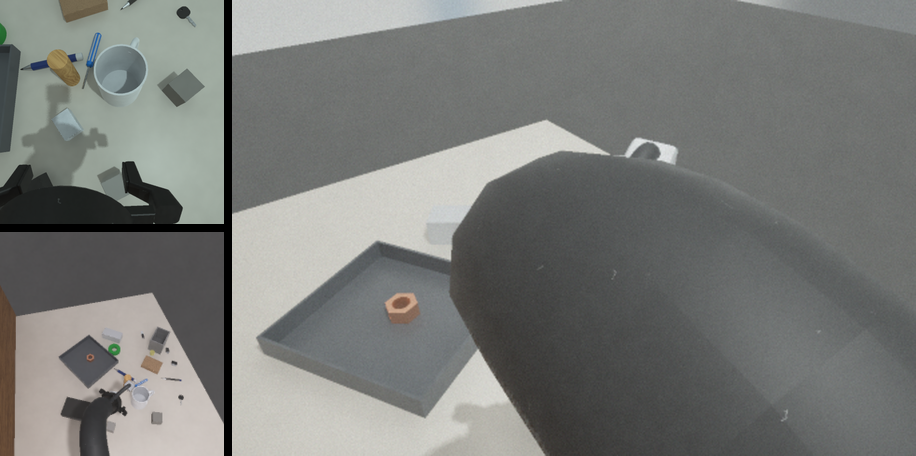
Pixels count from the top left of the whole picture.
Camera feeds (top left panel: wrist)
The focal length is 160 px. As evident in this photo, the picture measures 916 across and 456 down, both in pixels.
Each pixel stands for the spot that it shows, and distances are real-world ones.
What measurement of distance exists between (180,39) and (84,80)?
22.1cm

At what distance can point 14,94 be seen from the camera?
33.9cm

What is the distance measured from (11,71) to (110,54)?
216 millimetres

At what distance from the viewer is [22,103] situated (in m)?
0.34

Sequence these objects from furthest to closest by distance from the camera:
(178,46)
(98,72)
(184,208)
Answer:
(178,46), (184,208), (98,72)

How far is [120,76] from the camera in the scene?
337 mm

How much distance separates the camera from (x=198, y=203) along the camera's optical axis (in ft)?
0.98

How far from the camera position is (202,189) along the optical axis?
30.3 cm

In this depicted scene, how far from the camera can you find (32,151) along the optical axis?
0.32m

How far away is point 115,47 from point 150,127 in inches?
6.45

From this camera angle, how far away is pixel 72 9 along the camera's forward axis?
0.34 meters

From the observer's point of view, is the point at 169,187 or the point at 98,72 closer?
the point at 98,72

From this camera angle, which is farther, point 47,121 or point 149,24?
point 149,24

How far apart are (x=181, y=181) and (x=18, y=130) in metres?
0.34

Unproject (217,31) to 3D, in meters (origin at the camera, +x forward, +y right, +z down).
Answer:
(0.349, 0.219, -0.168)

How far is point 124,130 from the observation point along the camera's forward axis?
0.32 meters

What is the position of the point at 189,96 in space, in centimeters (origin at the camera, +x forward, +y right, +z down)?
(28.6, 13.3, -2.6)
